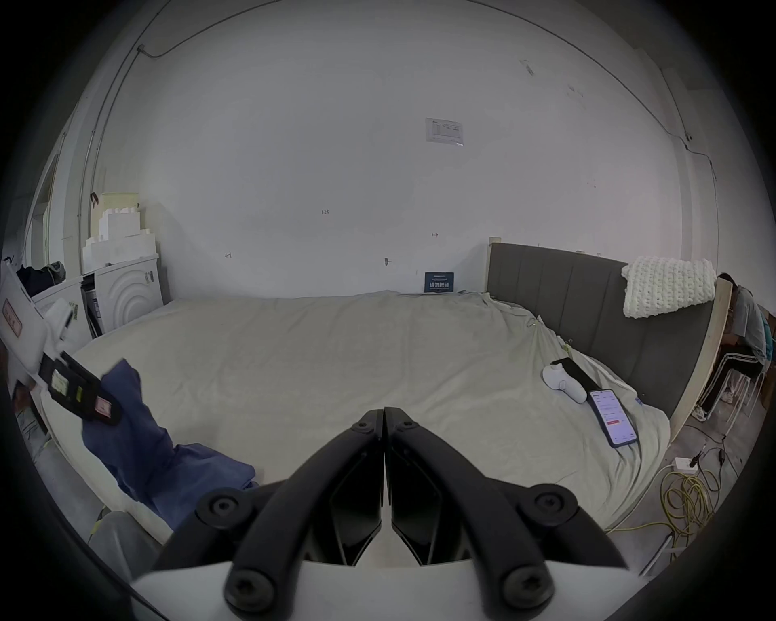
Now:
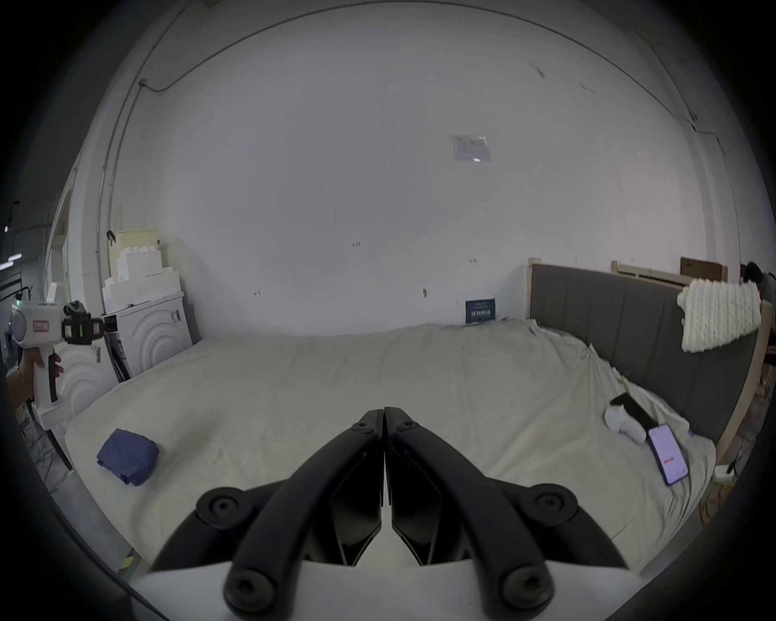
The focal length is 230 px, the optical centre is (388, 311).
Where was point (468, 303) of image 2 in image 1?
[428, 275]
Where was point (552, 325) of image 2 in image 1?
[505, 298]
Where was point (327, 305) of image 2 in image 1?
[293, 268]
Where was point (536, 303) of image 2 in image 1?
[492, 279]
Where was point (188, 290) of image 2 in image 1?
[163, 252]
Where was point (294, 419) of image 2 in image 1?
[249, 357]
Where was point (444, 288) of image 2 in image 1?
[404, 259]
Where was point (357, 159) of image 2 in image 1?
[333, 133]
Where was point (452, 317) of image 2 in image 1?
[411, 286]
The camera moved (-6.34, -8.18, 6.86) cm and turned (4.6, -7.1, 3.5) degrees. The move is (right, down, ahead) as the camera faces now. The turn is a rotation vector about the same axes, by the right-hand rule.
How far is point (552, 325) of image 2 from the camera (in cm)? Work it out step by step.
Match in image 1: (505, 298)
Lens distortion: too large to triangulate
Depth: about 86.1 cm
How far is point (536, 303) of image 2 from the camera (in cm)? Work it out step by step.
Match in image 1: (492, 279)
Lens distortion: too large to triangulate
Depth: about 101.0 cm
